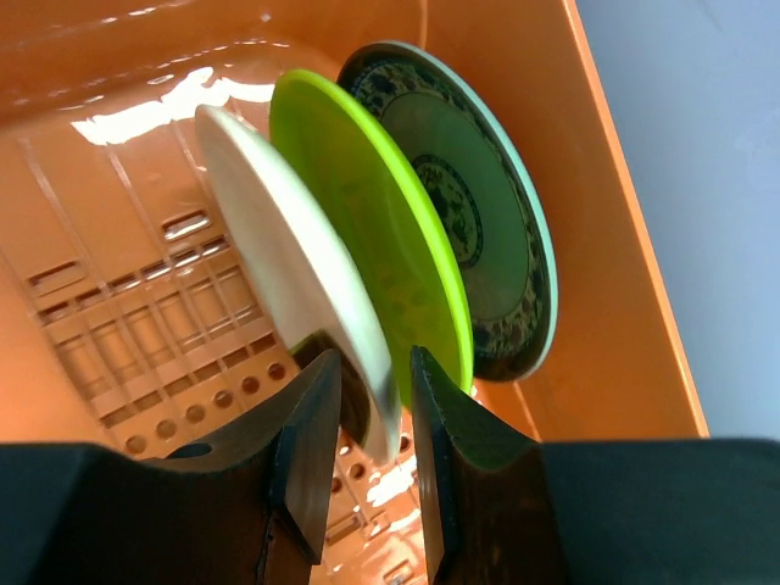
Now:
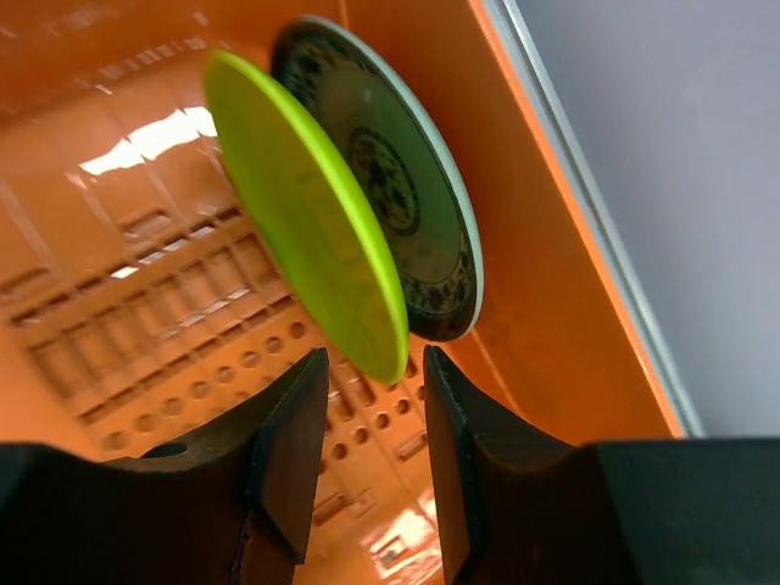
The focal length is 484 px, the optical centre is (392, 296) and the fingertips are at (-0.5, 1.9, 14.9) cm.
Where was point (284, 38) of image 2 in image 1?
[362, 56]
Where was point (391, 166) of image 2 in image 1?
[458, 199]
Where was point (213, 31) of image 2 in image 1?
[275, 30]
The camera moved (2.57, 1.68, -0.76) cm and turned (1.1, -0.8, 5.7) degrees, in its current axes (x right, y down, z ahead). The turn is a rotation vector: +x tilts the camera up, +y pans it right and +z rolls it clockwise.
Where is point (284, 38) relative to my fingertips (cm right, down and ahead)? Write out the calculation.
Same point in image 1: (362, 56)
Lens distortion: small
With the camera's turn undone = (362, 56) rotated by (-1.1, 0.8, -5.7) degrees = (346, 71)
Shift in x = 346 - 284 = 62 px
Pixels from centre = 346 - 392 = -46 px
Depth = (focal length · move right - pixels from centre · move ahead) / shift = (484 · 2.57 - (-46) · (-0.76)) / 62 = (1243.88 - 34.96) / 62 = 1208.92 / 62 = 19.5 cm
Right of the camera ≈ -4.4 cm
Down from the camera ≈ -10.6 cm
From the fingertips = (right, down, depth) - fingertips = (-4.4, -10.6, 19.5) - (-0.5, 1.9, 14.9) = (-3.9, -12.5, 4.6) cm
If I closed now, would that point be between the fingertips? no
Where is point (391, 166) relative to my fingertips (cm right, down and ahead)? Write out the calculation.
Same point in image 1: (458, 199)
Lens distortion: small
With the camera's turn undone = (458, 199) rotated by (-1.1, 0.8, -5.7) degrees = (455, 202)
Shift in x = 455 - 391 = 64 px
Pixels from centre = 455 - 392 = 63 px
Depth = (focal length · move right - pixels from centre · move ahead) / shift = (484 · 2.57 - 63 · (-0.76)) / 64 = (1243.88 - (-47.88)) / 64 = 1291.76 / 64 = 20.2 cm
Right of the camera = (x - centre x) · depth / focal length = (391 - 392) · 20.2 / 484 = 0.0 cm
Down from the camera = (y - centre y) · depth / focal length = (166 - 296) · 20.2 / 484 = -5.4 cm
From the fingertips = (right, down, depth) - fingertips = (0.0, -5.4, 20.2) - (-0.5, 1.9, 14.9) = (0.5, -7.3, 5.3) cm
If I closed now, would that point be between the fingertips? no
